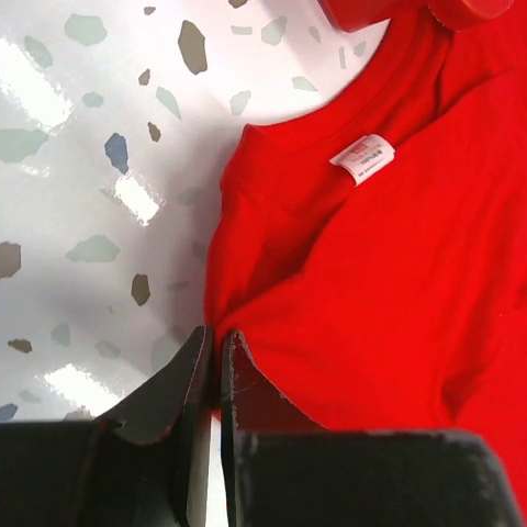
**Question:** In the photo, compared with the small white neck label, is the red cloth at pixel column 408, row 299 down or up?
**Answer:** down

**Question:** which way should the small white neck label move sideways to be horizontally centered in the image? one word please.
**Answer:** left

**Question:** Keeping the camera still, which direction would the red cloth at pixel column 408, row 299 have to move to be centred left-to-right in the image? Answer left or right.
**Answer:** left

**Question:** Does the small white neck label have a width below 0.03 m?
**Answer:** yes

